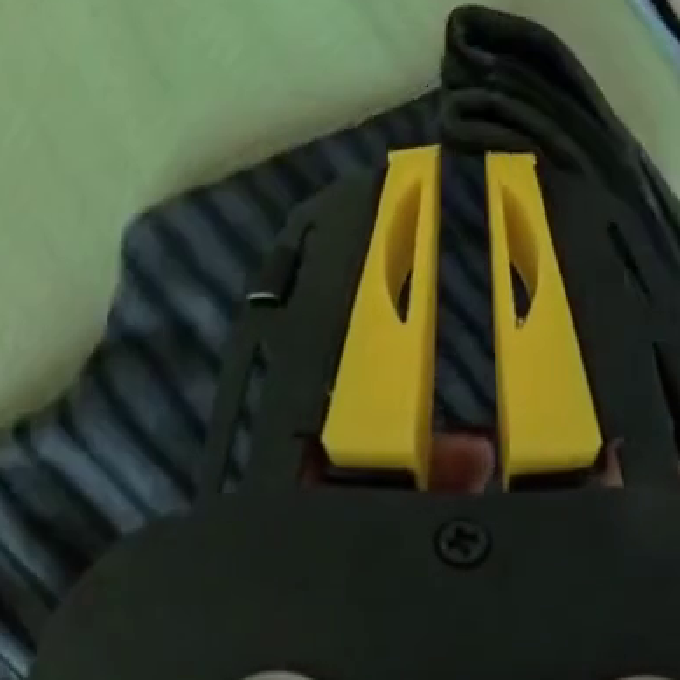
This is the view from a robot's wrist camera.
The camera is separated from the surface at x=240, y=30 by three hundred eight millimetres.
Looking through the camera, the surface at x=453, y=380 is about three hundred three millimetres away.
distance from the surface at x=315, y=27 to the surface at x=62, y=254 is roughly two hundred forty-seven millimetres
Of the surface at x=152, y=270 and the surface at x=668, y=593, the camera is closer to the surface at x=668, y=593.
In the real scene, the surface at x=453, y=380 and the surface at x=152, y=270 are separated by one hundred eighty-three millimetres, point to point.
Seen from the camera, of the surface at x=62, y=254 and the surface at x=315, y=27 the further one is the surface at x=315, y=27.
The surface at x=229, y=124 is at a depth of three hundred seven millimetres.
